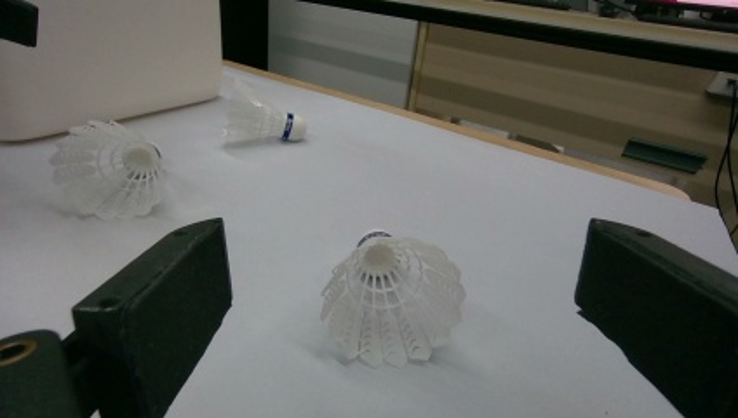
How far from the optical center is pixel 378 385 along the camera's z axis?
6.41 inches

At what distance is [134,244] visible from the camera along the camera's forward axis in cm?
22.5

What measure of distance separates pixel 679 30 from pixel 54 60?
4.436 feet

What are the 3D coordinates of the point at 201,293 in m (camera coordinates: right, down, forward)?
(-0.031, 0.016, 0.070)

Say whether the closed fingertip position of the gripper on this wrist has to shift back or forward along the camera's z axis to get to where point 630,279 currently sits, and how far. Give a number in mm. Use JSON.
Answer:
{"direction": "back", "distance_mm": 36}

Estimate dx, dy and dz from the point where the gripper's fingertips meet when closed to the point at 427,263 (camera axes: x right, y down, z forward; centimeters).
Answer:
(2.0, 2.1, 7.4)

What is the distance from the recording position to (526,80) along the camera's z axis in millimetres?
1336

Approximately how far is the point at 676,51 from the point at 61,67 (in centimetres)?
111.6

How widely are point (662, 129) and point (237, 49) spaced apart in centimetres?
146.9

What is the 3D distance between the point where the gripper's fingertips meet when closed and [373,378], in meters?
0.087

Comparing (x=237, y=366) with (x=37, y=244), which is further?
(x=37, y=244)

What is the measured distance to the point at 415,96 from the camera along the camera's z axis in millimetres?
1577

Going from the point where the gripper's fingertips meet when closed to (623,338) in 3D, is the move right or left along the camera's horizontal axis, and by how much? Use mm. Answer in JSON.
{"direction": "right", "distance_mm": 45}

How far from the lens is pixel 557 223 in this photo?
29.8cm

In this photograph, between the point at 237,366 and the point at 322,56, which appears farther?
the point at 322,56

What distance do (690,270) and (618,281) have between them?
0.014 metres

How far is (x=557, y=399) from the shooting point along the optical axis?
0.165 m

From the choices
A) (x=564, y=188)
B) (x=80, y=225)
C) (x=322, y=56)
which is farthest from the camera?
(x=322, y=56)

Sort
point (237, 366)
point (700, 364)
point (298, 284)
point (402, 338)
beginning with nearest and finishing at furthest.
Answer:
point (700, 364) < point (237, 366) < point (402, 338) < point (298, 284)

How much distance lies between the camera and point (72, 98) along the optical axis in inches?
13.04

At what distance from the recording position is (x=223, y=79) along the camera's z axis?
0.554m

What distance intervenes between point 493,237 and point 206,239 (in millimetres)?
234

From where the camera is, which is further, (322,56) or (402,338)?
(322,56)

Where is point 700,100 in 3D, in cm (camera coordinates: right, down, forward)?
(97.5, -31.8, 110.3)

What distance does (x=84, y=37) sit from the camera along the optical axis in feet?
1.049

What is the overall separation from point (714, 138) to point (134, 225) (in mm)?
1487

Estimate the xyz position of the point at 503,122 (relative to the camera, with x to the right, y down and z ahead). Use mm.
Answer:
(514, -325, 1434)
